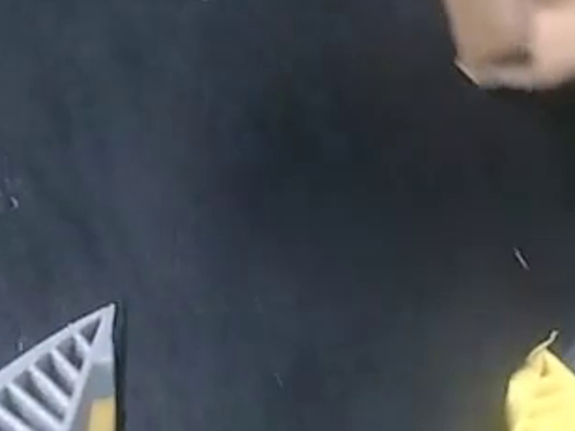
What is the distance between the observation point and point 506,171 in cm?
15.5

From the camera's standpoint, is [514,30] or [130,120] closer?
[514,30]

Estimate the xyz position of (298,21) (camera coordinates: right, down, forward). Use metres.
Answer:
(0.002, -0.035, 0.155)

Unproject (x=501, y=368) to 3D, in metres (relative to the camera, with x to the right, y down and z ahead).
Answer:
(0.038, 0.028, 0.159)

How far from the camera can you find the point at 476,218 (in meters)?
0.156

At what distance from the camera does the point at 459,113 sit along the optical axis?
0.154 meters

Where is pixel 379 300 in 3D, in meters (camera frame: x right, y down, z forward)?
(0.017, 0.016, 0.159)

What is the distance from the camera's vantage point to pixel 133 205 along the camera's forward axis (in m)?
0.160

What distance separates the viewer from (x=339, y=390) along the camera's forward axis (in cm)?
16.2

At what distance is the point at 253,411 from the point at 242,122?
55 mm

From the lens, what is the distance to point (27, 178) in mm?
161

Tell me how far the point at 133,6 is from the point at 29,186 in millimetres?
40

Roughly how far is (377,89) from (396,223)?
0.025 metres

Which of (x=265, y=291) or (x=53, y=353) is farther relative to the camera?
(x=265, y=291)

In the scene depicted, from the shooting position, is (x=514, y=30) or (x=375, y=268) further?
(x=375, y=268)

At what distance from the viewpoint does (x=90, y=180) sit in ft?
0.526

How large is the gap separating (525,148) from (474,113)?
0.011m

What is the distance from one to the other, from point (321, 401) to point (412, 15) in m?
0.073

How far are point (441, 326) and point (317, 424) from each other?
3.0cm

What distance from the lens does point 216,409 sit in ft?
0.537

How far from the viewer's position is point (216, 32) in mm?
156
